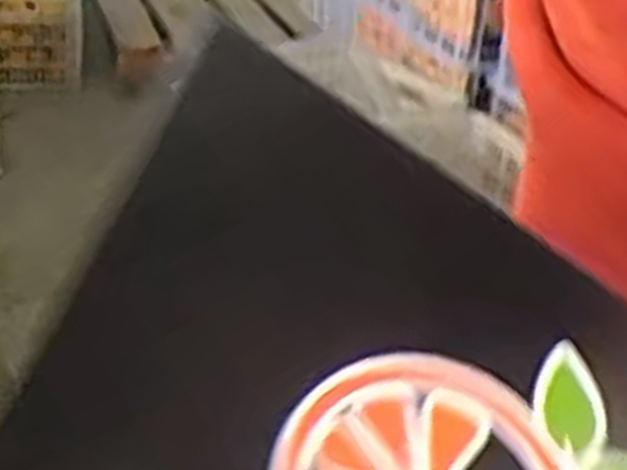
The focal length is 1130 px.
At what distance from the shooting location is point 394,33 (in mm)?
2250

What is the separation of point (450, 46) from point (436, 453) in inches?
76.79

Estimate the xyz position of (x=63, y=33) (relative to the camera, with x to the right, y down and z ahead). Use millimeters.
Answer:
(-596, -480, 2641)

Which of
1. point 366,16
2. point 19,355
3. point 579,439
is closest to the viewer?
point 579,439

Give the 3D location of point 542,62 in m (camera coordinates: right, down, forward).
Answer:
(0.052, -0.040, 0.260)

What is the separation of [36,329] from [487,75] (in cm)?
93.9

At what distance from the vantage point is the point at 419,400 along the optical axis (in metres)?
0.218

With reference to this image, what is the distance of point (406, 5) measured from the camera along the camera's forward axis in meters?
2.247

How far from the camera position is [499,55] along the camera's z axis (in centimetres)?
207.8

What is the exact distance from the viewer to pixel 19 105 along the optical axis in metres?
2.614

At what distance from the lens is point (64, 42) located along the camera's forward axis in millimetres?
2638

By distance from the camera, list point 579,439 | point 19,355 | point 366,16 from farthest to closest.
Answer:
point 366,16 → point 19,355 → point 579,439

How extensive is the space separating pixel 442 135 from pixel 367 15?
0.495 m

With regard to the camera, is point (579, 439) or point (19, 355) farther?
point (19, 355)

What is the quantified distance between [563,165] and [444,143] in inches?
67.49

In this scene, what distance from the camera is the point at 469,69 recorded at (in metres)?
2.099

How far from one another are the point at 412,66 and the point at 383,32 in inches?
5.80

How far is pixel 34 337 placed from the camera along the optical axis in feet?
5.681

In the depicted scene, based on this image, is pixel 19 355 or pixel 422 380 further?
pixel 19 355

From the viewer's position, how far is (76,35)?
261.8 cm

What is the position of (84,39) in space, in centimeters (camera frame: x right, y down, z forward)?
(-54.1, -46.3, 262.6)
